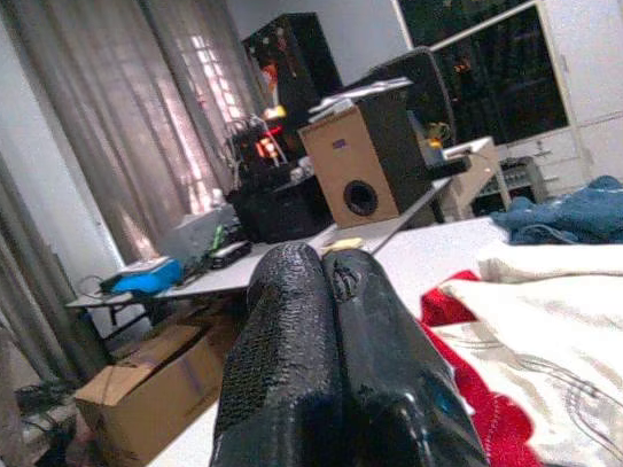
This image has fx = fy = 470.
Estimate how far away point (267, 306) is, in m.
0.073
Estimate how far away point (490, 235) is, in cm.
89.8
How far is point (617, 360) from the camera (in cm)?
38.0
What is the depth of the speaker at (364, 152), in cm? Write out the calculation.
Real size ≈ 31.7 cm
Opposite edges: (350, 108), (387, 218)
Apparent size = √((387 − 350)² + (218 − 108)²) = 116 px
Distance from the camera = focal length × real size / apparent size = 470 × 31.7 / 116 = 128.4 cm
